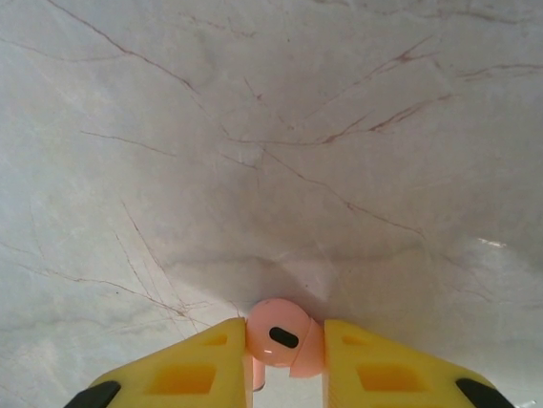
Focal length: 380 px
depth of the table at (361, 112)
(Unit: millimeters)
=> It's 64 mm away.
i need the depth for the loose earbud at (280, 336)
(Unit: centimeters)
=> The depth is 8.4 cm.
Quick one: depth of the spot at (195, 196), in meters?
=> I'd say 0.085 m.
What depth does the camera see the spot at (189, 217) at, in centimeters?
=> Close to 8.9 cm.
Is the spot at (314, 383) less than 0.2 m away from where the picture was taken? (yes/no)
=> Yes
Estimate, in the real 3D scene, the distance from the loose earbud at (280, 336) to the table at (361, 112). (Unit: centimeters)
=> Best guess: 5.1 cm.
